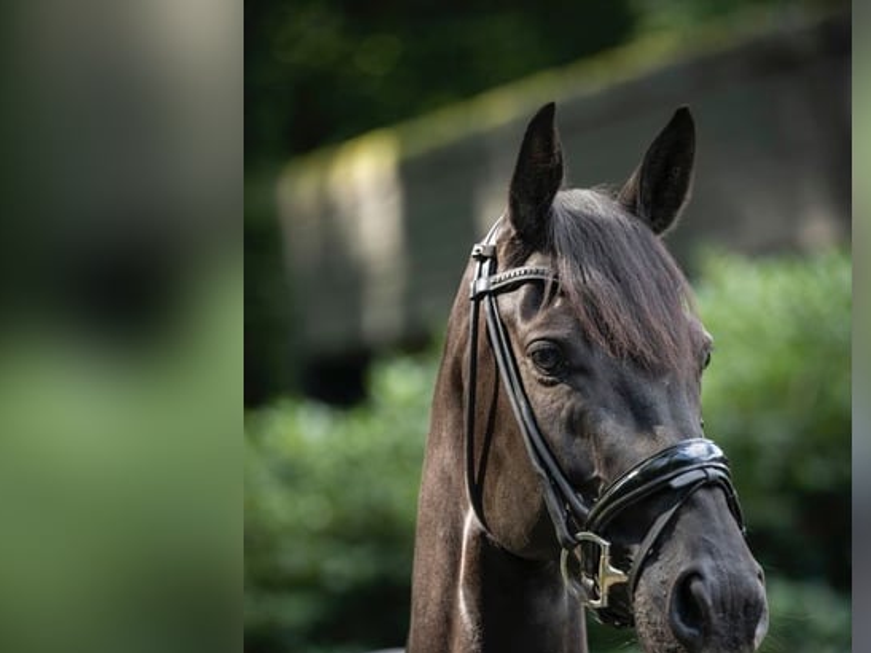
Prompt: What would you say the width of the bridle at (x=553, y=478) is in feet?
Response: 0.9 ft

Prompt: How far back from the lens is the bridle at (x=553, y=478) in feet?
Response: 8.3 ft

